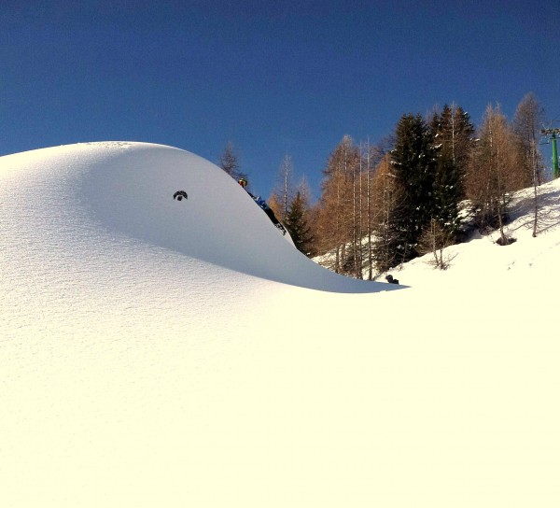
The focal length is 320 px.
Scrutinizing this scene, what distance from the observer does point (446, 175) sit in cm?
1766

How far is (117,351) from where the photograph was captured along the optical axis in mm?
2701

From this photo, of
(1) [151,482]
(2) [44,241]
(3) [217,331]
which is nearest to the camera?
(1) [151,482]

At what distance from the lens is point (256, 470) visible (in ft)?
5.49

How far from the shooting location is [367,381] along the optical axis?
8.01ft

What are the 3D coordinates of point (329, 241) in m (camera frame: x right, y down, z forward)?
(2.83, -0.73, 18.27)

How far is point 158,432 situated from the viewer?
6.34ft

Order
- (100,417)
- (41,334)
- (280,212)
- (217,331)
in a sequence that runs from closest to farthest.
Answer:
(100,417)
(41,334)
(217,331)
(280,212)

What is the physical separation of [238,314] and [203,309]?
41cm

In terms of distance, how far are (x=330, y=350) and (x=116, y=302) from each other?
92.1 inches

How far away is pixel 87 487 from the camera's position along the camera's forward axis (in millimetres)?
1562

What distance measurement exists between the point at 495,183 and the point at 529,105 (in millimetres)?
12051

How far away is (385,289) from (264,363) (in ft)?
15.4

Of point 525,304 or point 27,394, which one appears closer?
point 27,394

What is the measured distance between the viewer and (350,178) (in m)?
20.4

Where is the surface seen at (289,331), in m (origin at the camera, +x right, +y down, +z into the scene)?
(0.11, 0.85, 3.51)

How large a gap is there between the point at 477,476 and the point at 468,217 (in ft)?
66.3

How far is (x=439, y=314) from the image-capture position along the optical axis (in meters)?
3.69

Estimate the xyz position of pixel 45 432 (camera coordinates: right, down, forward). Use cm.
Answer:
(-139, 106, 187)

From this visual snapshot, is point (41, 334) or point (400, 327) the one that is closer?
point (41, 334)

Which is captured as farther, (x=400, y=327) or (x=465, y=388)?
(x=400, y=327)

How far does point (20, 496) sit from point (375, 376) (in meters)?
2.23

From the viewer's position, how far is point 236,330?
134 inches
